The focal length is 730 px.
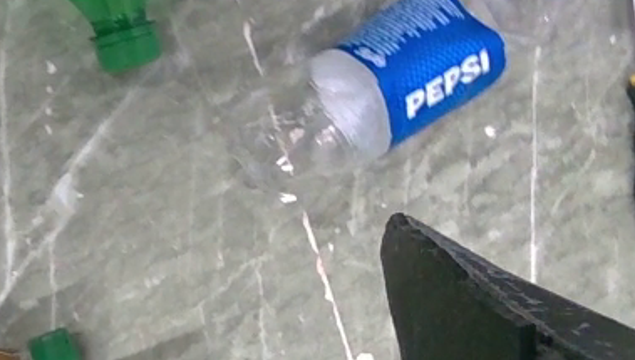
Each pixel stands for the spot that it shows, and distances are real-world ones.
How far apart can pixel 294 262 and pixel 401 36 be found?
4.90 inches

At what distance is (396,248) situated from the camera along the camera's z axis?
0.475 feet

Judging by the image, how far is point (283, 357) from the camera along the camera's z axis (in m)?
0.374

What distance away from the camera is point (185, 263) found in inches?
14.03

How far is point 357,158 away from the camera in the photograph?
0.353 meters

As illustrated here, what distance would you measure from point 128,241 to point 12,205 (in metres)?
0.058

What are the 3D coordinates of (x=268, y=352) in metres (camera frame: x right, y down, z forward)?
(-0.026, 0.087, 0.371)

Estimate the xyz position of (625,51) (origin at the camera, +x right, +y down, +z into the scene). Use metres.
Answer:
(0.177, -0.076, 0.449)

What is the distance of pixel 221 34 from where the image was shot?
36.5 centimetres

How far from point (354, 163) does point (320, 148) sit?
2.6 cm

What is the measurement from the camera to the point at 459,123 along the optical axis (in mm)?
410

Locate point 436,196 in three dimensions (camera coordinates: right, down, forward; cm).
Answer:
(6.2, 0.9, 40.5)

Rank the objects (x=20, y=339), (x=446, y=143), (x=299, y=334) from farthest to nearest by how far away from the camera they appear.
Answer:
(x=446, y=143), (x=299, y=334), (x=20, y=339)

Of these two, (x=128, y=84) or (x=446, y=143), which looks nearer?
(x=128, y=84)

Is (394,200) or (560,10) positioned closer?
(394,200)

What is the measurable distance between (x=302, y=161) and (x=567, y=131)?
159 mm

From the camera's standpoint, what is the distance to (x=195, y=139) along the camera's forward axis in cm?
35.9

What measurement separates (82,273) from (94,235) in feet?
0.063

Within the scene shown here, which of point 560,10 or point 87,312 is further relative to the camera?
point 560,10

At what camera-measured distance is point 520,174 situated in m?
0.423

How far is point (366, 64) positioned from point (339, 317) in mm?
134

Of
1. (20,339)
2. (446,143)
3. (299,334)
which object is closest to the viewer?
(20,339)

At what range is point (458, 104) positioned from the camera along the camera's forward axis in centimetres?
37.3
